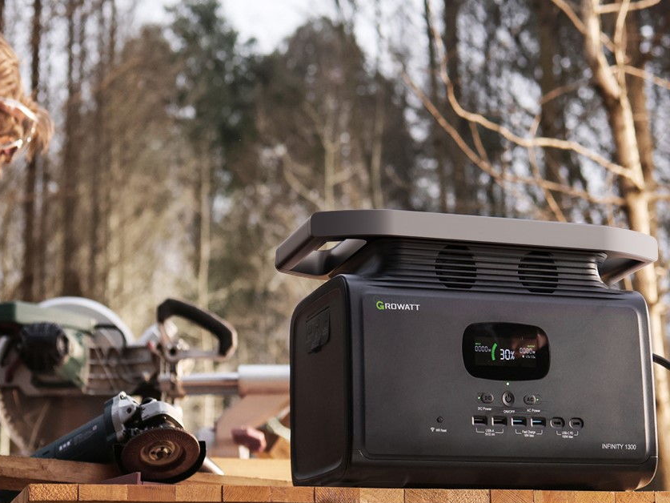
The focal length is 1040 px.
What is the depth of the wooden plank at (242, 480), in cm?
159.8
